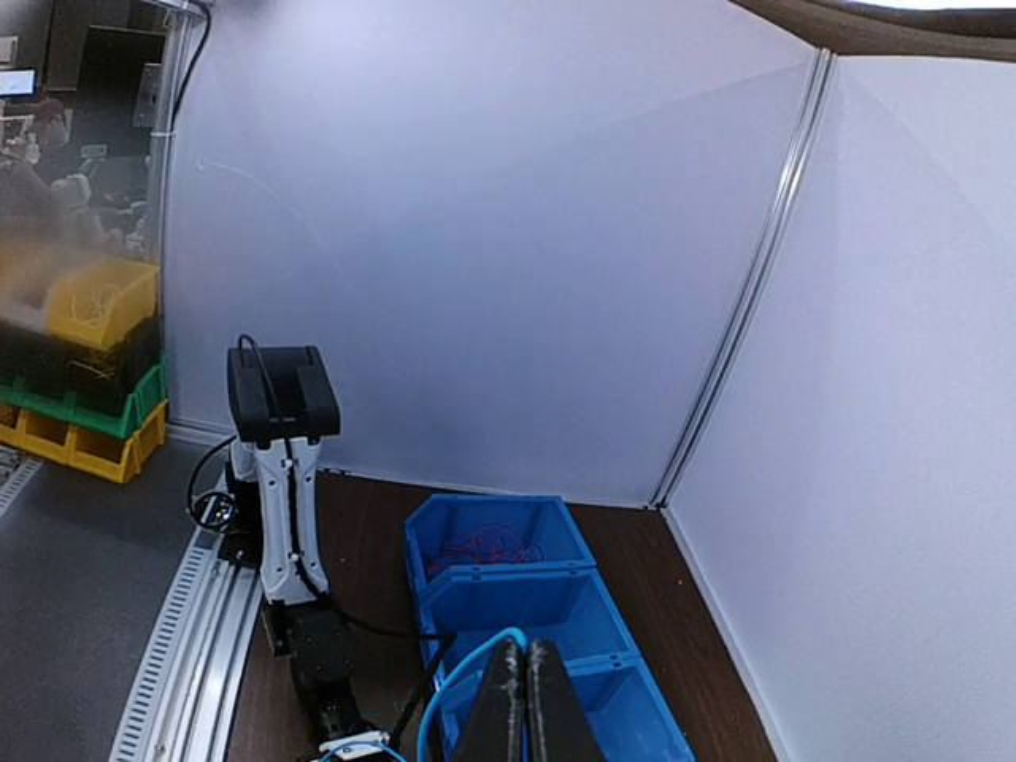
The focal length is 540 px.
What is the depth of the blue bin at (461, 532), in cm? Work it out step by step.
Actual span ~ 24.2 cm
Edge pixels: (407, 549), (571, 522)
Apparent span = sqrt((571 - 407)**2 + (549 - 522)**2) = 166 px
Distance from the camera = focal length * actual span / apparent span = 540 * 24.2 / 166 = 78.7 cm
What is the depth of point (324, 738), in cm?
39.9
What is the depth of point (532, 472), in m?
1.04
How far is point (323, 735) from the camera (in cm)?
40.1
